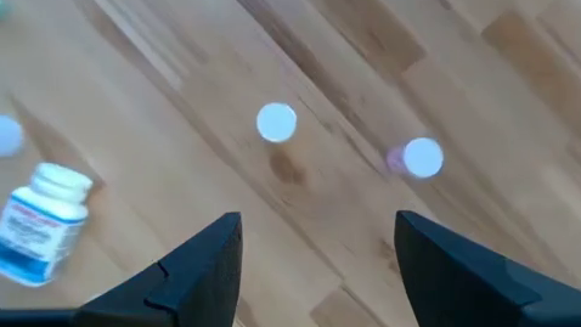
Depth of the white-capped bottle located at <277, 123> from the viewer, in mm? 263 mm
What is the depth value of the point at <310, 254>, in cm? 32.2 cm
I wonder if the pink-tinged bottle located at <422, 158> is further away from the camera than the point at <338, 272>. no
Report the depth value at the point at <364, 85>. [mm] 326 mm
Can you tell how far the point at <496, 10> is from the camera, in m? 0.329 m
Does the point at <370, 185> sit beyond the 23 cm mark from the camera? yes
